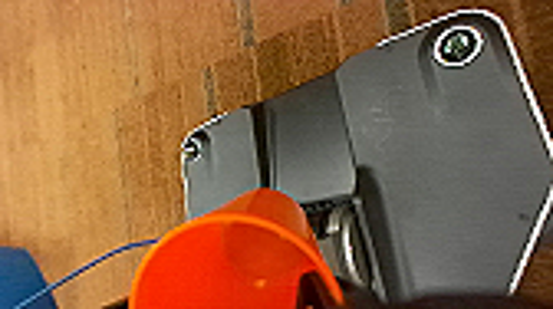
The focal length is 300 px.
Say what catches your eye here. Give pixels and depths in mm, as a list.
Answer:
- orange bowl (232, 264): 162 mm

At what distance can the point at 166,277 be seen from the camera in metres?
0.126

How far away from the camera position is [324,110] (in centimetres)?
55.4

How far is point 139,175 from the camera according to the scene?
1228 mm

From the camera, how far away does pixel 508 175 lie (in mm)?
369

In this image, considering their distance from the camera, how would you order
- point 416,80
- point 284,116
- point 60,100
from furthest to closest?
point 60,100
point 284,116
point 416,80

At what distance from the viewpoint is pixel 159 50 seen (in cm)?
115.3

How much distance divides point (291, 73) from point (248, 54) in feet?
0.568

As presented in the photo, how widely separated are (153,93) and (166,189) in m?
0.382

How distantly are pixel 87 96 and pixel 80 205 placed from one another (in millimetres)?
539

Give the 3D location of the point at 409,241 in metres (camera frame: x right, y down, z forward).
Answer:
(0.189, 0.123, 0.419)

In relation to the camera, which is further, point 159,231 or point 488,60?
point 159,231

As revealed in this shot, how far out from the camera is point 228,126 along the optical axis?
63.4cm

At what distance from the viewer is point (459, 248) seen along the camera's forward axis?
0.394m

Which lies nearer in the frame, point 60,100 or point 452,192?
point 452,192

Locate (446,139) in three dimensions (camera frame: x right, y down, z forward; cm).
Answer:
(23.5, -2.0, 41.1)

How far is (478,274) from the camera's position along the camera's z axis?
38.2cm

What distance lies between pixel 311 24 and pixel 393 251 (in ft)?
2.128
